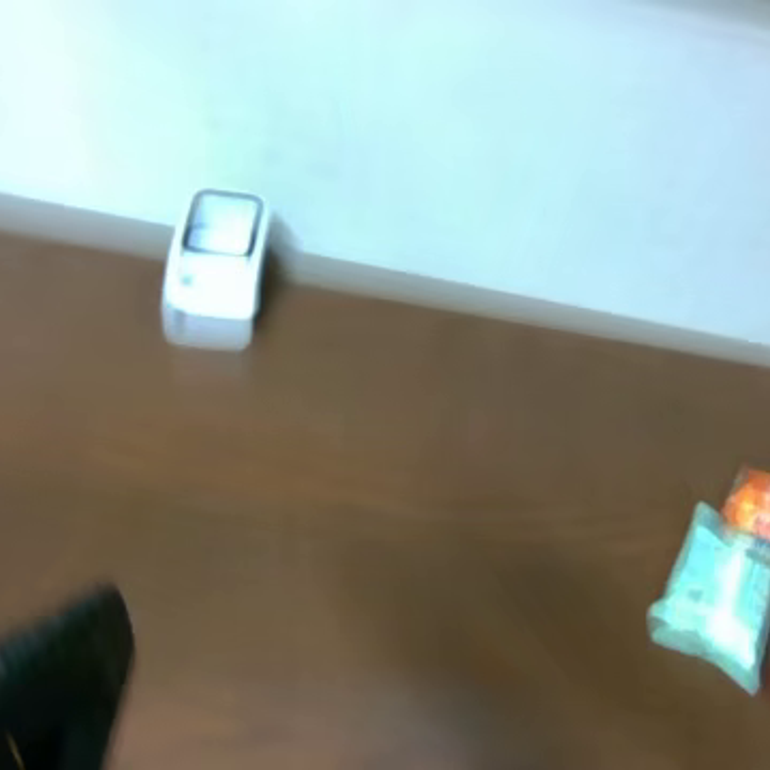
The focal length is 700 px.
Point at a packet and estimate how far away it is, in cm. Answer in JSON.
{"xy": [711, 612], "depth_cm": 53.8}
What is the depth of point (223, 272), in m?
0.673
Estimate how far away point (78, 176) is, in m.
0.780
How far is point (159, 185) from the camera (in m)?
0.779
